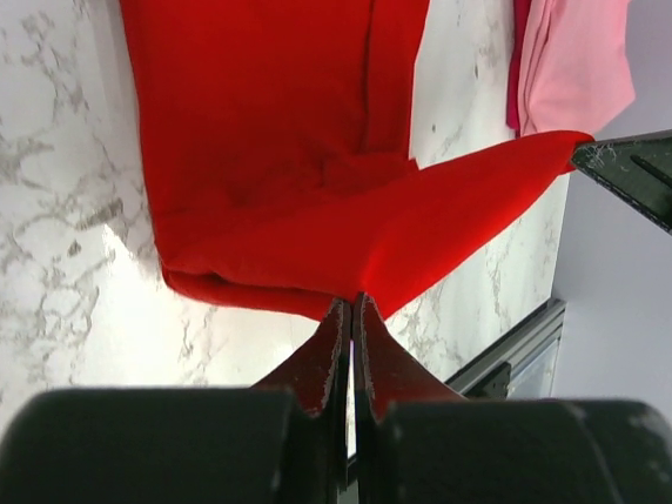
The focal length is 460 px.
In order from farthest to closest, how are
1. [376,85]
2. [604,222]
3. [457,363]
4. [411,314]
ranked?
[604,222] > [457,363] > [411,314] > [376,85]

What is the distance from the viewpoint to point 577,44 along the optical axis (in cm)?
45.9

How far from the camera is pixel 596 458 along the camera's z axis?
0.030m

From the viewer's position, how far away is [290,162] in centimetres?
30.6

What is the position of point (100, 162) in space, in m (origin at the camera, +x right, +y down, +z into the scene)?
(-0.119, -0.045, 0.237)

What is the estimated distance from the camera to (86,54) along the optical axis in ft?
0.719

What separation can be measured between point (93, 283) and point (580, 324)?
0.788 meters

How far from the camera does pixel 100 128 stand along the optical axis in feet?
0.763

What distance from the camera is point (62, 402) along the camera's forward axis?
0.034 meters

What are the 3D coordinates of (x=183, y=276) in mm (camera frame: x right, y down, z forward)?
(-85, 14, 262)

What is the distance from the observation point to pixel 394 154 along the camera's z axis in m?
0.356

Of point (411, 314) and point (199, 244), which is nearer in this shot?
point (199, 244)

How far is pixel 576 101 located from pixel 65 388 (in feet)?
1.779

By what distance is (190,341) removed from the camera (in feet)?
0.994

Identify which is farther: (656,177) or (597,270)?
(597,270)

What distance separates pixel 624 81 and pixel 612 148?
363 millimetres

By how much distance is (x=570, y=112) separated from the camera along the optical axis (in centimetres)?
49.8

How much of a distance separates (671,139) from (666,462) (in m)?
0.304

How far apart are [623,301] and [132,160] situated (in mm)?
755

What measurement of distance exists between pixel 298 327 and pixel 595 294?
60.3cm

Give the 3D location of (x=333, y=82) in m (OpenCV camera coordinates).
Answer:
(-0.002, -0.118, 0.318)

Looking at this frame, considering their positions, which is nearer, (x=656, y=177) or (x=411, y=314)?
(x=656, y=177)

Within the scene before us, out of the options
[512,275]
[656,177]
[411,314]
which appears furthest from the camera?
[512,275]
